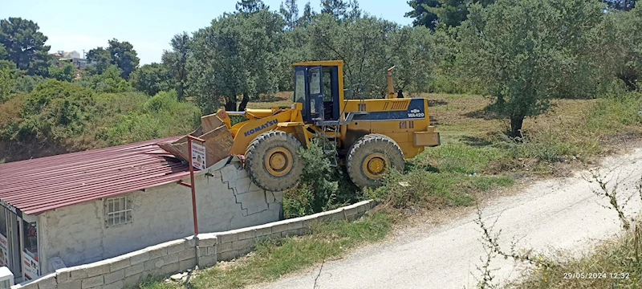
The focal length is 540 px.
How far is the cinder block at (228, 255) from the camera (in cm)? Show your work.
Opposite edges: (217, 257), (239, 255)
Actual size ≈ 40.8 cm
Apparent size = √((239 − 217)² + (257 − 255)²) = 22 px
Depth = focal length × actual size ÷ apparent size = 540 × 40.8 ÷ 22 = 1001.5 cm
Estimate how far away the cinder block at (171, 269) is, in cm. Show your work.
Opposite edges: (160, 272), (179, 266)
Actual size ≈ 34.5 cm
Apparent size = √((179 − 160)² + (272 − 266)²) = 20 px
Depth = focal length × actual size ÷ apparent size = 540 × 34.5 ÷ 20 = 931.5 cm
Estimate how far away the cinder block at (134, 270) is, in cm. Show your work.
Opposite edges: (125, 272), (144, 266)
Actual size ≈ 31.9 cm
Apparent size = √((144 − 125)² + (272 − 266)²) = 20 px
Depth = focal length × actual size ÷ apparent size = 540 × 31.9 ÷ 20 = 861.3 cm
